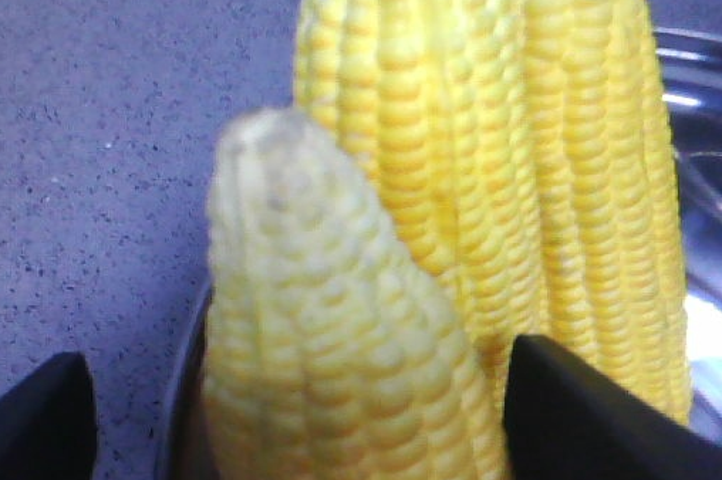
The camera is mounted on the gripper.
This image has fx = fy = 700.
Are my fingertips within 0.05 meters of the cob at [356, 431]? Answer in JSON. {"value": true}
